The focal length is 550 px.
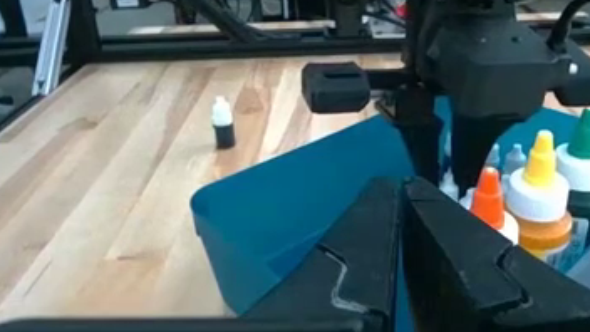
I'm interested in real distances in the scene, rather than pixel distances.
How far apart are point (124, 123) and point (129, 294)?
30.2 centimetres

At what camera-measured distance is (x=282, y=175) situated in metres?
0.347

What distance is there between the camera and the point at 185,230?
40.1 centimetres

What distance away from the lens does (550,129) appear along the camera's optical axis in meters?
0.383

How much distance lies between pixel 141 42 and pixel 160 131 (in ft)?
1.022

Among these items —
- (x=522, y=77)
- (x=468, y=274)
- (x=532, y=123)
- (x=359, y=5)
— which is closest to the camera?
(x=468, y=274)

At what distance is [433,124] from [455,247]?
249 millimetres

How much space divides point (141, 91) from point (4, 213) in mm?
278

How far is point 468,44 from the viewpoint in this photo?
251mm

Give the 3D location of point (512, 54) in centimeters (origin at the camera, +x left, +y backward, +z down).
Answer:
(-10.3, -24.5, -5.2)

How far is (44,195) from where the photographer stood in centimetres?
47.4

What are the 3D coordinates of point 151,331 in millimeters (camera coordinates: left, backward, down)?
(9, -36, 10)

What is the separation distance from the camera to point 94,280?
1.187 ft

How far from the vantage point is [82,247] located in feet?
1.301

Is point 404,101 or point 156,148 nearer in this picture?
point 404,101

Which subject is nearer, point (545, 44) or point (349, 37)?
point (545, 44)

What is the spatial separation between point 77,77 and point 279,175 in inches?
20.98

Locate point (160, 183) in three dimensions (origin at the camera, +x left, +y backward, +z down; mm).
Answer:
(110, -469, 13)

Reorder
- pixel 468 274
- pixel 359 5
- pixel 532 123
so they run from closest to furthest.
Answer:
pixel 468 274, pixel 532 123, pixel 359 5

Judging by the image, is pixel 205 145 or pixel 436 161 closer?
pixel 436 161

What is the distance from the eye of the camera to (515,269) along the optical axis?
0.067 meters

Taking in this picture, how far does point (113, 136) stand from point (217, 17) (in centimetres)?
30.2

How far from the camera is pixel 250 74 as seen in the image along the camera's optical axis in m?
0.724
